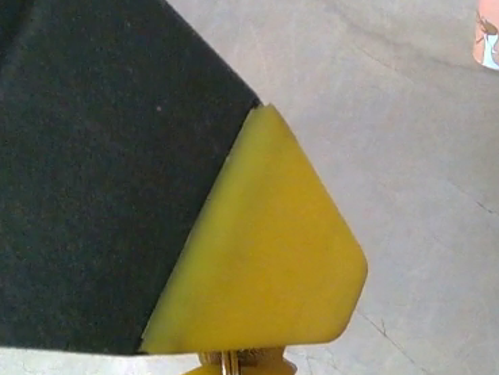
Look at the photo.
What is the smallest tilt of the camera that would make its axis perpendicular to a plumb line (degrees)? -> 62 degrees
